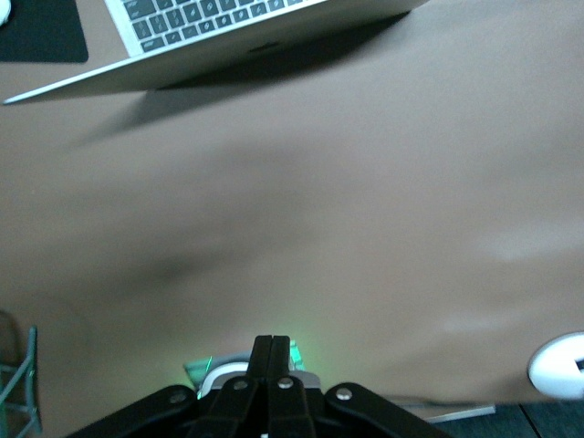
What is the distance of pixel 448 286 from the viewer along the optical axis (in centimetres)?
51.6

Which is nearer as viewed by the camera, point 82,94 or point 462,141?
point 82,94

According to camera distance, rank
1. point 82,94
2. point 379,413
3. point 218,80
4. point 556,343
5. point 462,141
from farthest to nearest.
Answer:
point 556,343 → point 462,141 → point 218,80 → point 82,94 → point 379,413

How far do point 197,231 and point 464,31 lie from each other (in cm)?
39.2

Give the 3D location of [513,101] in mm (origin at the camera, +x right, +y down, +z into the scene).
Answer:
(249, -138, 399)

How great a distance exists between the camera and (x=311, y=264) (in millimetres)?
501

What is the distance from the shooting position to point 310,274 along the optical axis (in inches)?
20.03

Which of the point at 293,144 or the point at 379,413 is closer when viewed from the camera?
the point at 379,413

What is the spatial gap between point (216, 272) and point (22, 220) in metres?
0.269

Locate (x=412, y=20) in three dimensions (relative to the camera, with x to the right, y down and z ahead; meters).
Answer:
(0.122, -0.210, 0.364)

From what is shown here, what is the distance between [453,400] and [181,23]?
2.333 feet

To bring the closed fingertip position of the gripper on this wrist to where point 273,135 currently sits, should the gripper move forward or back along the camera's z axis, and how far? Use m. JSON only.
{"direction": "forward", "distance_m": 0.255}

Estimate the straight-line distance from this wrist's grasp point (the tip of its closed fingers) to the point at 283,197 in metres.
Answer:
0.306

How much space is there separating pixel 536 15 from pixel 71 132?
52.9cm

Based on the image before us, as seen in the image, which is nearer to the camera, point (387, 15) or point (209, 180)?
point (387, 15)

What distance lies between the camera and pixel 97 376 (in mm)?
610

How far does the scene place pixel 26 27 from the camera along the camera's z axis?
1.214 ft

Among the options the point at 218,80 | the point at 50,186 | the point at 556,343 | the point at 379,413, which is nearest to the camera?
the point at 379,413

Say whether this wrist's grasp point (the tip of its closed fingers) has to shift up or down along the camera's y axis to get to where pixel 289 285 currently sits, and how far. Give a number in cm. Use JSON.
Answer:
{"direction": "down", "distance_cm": 2.9}

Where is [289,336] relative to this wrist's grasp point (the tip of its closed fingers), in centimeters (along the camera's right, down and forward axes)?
(0.2, 11.8, 39.8)

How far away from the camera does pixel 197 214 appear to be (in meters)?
0.468

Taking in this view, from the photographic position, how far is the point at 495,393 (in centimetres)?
62.0

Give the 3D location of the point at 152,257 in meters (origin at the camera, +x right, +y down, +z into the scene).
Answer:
(-0.201, 0.049, 0.498)

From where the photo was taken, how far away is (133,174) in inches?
17.44

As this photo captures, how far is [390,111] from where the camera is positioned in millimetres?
406

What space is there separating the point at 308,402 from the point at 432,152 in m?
0.381

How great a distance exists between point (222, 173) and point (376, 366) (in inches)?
16.00
